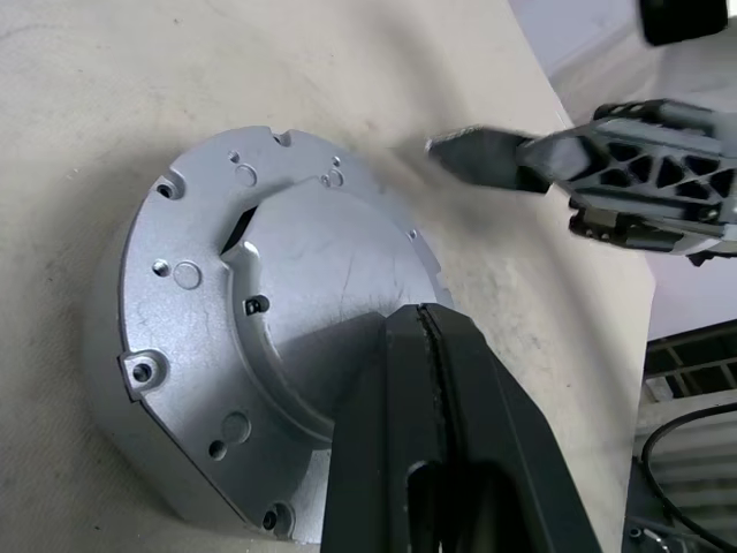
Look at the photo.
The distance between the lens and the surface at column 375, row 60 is 24.4 cm.
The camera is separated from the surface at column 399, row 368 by 7.1 cm.
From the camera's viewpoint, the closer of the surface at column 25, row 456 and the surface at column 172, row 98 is the surface at column 25, row 456.
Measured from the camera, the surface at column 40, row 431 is 8.9 cm away.
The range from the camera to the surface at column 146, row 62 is 14.2 cm.
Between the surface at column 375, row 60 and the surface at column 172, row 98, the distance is 13.4 cm.
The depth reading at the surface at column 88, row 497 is 9.0 cm.
